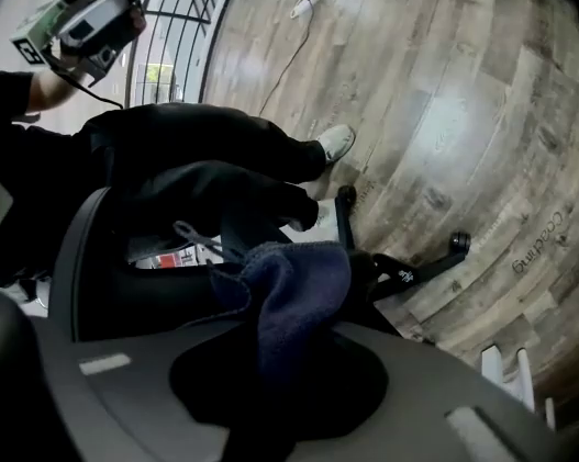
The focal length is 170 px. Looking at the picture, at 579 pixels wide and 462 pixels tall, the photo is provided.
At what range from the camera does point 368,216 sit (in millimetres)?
553

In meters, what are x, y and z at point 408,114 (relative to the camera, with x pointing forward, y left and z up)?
(0.388, -0.368, 0.361)

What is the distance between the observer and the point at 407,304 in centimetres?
49.2

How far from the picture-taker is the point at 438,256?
0.395 m

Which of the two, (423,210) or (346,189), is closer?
(423,210)

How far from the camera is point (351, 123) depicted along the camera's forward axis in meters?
0.537

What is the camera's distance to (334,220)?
0.635m

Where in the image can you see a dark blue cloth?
(292,278)

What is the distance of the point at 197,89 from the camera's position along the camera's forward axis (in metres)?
1.801

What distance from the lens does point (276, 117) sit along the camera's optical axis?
833 millimetres

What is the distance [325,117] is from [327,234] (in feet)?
1.615

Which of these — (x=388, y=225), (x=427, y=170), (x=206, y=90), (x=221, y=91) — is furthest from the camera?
(x=206, y=90)

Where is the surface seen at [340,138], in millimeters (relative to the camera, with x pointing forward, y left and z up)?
(542, -182, 333)

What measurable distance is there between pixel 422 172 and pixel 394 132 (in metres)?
0.157

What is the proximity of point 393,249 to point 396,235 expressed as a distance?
49mm

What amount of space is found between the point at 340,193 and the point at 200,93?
2.726 m

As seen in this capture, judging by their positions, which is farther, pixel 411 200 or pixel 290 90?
pixel 290 90

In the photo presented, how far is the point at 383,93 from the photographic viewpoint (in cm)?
42.1
